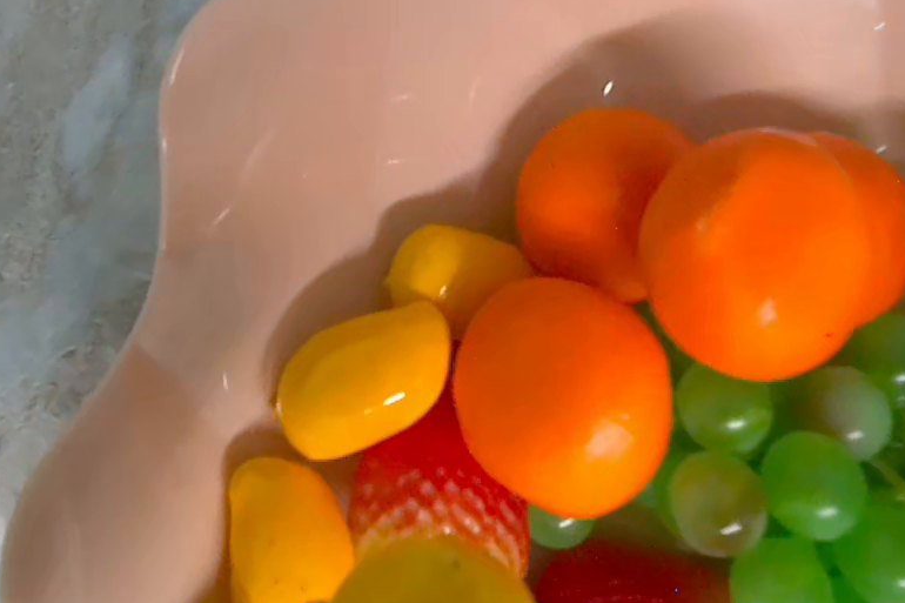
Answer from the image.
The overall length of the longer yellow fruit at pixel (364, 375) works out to 3.7 cm.
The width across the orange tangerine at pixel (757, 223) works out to 3.8 cm.
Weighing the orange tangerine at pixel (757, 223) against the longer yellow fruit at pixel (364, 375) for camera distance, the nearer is the orange tangerine.
